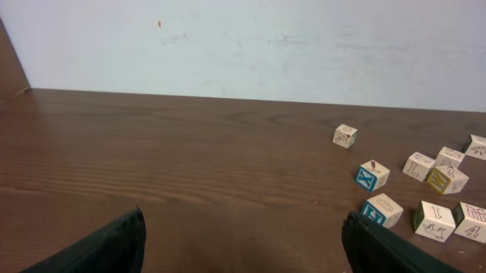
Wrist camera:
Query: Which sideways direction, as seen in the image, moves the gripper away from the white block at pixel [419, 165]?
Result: Left
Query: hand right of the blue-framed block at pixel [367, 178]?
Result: Nope
